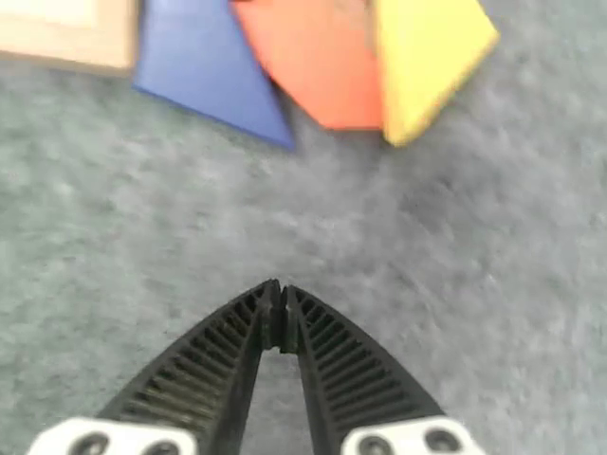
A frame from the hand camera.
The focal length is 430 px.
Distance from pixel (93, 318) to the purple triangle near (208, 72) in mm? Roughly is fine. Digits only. 76
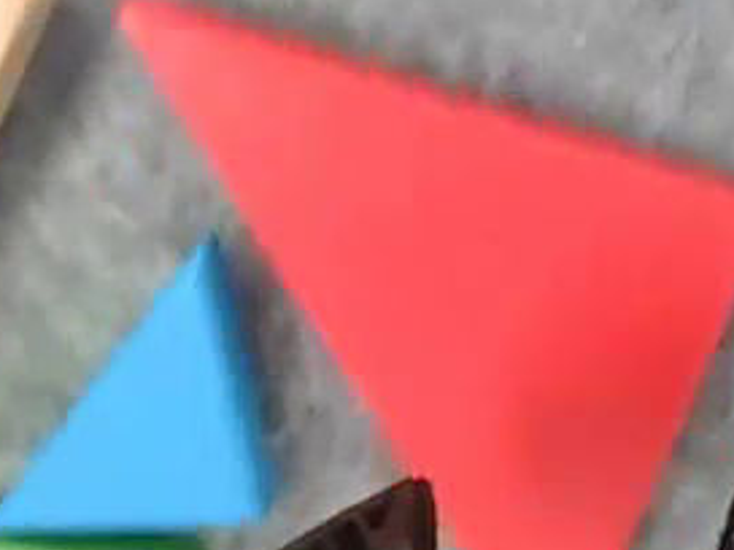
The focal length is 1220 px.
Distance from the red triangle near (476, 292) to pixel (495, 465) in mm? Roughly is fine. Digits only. 22
